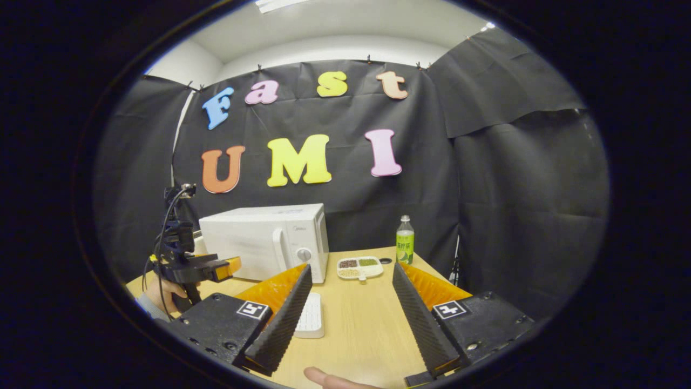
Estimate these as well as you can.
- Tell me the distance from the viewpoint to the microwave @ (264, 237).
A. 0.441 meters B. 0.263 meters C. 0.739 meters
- A. 0.441 meters
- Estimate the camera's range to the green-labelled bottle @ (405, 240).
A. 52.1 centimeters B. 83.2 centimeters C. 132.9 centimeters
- A. 52.1 centimeters
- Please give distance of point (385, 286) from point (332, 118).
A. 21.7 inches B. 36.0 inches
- B. 36.0 inches
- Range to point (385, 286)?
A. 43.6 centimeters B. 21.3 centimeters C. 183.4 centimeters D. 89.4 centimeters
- A. 43.6 centimeters
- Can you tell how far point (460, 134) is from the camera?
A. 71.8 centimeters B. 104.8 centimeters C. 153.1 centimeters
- A. 71.8 centimeters
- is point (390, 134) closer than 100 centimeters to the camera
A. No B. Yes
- B. Yes
